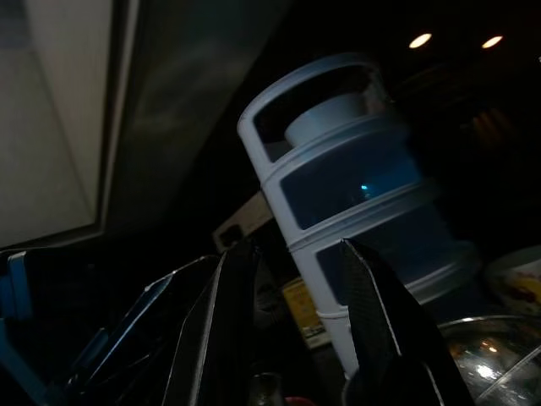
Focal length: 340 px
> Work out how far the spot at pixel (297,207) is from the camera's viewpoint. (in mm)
464 mm
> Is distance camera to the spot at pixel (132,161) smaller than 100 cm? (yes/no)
yes
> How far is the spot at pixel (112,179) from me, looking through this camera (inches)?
31 in
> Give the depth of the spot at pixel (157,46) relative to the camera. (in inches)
18 in
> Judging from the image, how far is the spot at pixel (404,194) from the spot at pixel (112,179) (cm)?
65 cm
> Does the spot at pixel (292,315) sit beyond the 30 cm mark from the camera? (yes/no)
yes
